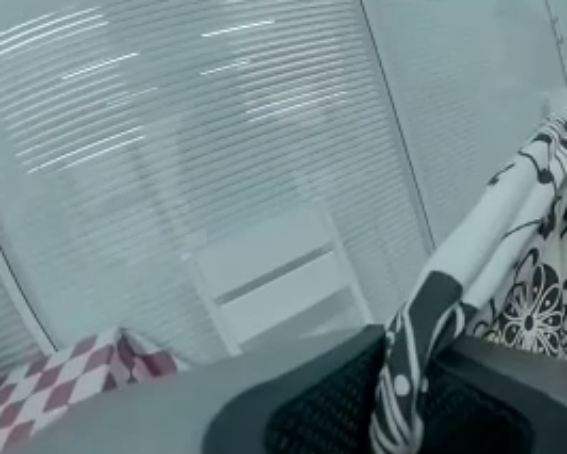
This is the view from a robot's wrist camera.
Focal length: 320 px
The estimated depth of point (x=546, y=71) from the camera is 1001 millimeters.
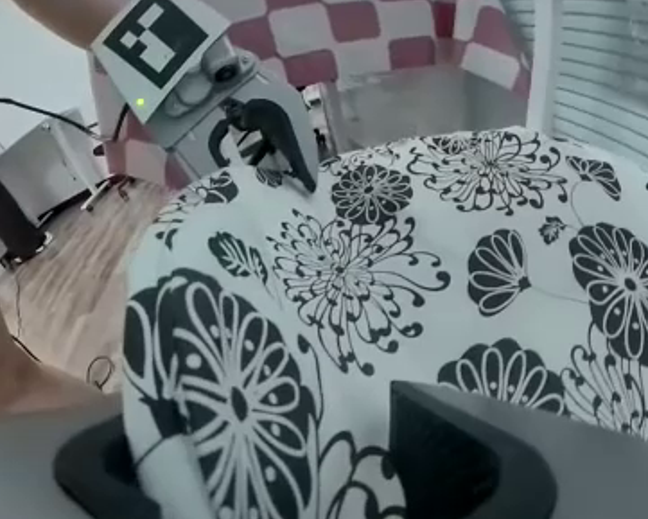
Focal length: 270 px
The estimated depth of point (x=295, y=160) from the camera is 222 millimeters.
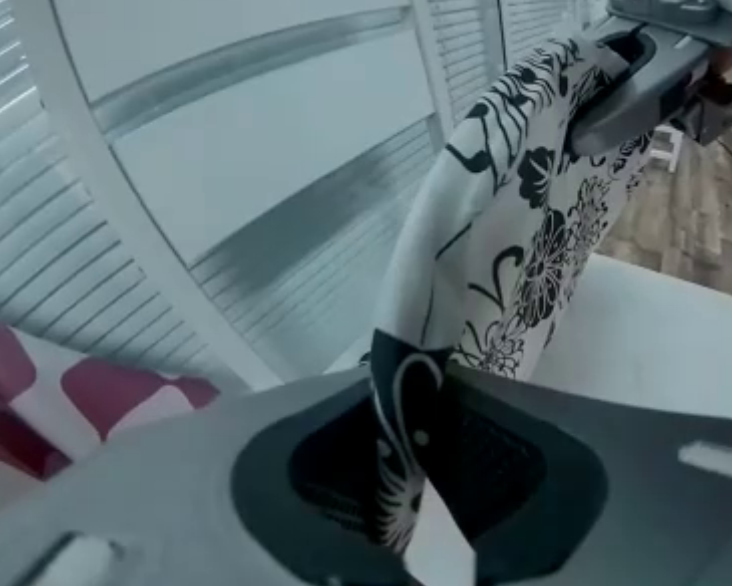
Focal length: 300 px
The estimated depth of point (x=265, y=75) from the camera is 190 millimeters.
